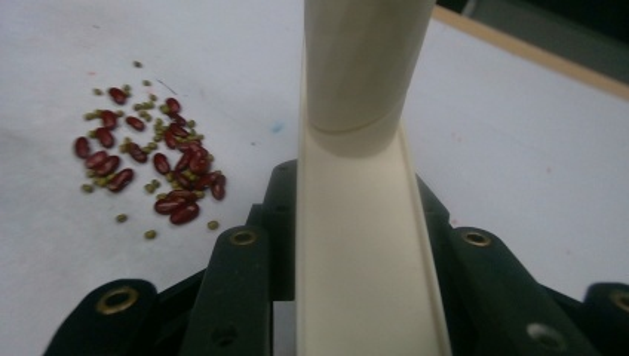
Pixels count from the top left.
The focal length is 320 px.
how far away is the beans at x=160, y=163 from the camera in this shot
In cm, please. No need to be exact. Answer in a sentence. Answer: The beans at x=160, y=163 is at a depth of 19 cm.
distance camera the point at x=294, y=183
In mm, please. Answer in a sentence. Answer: The camera is separated from the point at x=294, y=183 by 95 mm.
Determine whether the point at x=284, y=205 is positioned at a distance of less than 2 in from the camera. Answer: no
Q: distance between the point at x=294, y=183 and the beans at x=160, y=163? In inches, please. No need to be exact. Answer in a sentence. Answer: The point at x=294, y=183 and the beans at x=160, y=163 are 5 in apart.
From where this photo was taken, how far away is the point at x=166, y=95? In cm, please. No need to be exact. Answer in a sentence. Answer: The estimated depth of the point at x=166, y=95 from the camera is 23 cm.
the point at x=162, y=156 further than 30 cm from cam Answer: no
